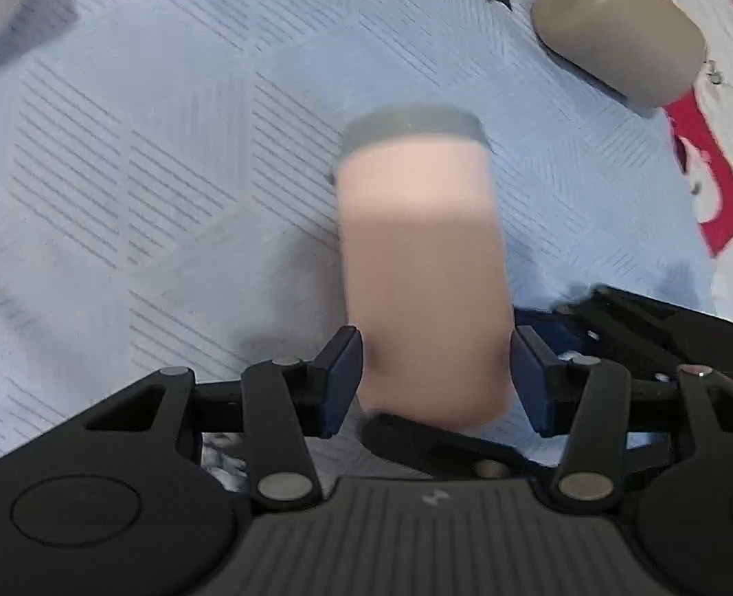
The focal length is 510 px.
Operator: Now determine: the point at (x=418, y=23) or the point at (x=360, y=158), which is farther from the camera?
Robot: the point at (x=418, y=23)
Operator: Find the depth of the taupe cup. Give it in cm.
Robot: 23.5 cm
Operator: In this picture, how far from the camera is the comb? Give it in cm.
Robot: no comb visible
